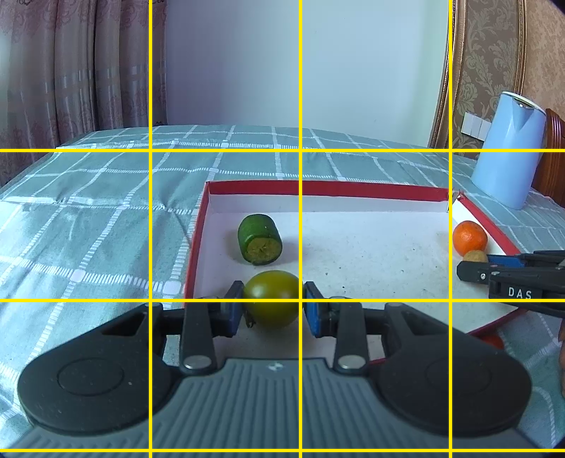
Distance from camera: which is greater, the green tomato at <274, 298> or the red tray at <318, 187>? The red tray.
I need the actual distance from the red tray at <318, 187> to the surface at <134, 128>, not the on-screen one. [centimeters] Approximately 50.2 centimeters.
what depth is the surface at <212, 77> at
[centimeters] Approximately 103.2 centimeters.
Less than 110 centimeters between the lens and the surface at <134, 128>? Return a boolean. True
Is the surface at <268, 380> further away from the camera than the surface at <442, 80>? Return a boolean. False
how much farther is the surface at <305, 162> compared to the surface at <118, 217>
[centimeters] Approximately 16.3 centimeters.
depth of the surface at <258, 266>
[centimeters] Approximately 20.4 centimeters.
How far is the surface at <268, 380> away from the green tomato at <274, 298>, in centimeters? Approximately 7.5 centimeters.
